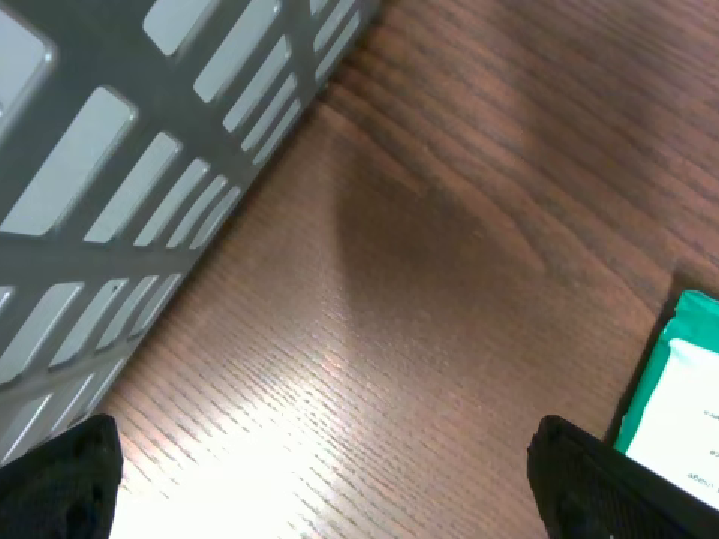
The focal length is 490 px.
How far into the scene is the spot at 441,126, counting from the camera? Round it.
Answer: 21 centimeters.
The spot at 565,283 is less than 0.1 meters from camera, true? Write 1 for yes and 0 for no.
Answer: 0
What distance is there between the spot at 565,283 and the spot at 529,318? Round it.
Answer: 2 centimeters.
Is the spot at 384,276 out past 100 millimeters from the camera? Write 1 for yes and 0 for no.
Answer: 1
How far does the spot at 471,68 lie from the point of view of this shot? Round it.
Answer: 22 centimeters.
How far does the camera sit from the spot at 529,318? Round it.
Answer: 21 centimeters.
